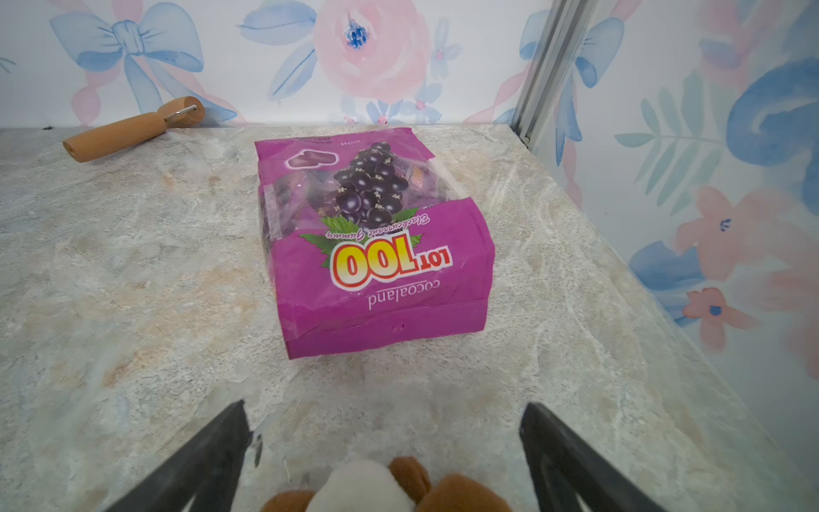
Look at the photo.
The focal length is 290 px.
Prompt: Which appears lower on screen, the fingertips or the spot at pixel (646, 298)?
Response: The fingertips are lower in the camera image.

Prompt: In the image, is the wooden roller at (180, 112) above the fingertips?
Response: Yes.

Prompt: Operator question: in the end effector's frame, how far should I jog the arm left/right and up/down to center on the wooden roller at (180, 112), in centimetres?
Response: To line the gripper up with the wooden roller at (180, 112) in its own frame, it should move 25.1 centimetres left and 7.8 centimetres up.

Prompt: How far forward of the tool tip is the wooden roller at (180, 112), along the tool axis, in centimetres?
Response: I'd say 30.9 centimetres.

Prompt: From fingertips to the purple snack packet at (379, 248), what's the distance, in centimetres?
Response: Around 9.4 centimetres to the purple snack packet at (379, 248).

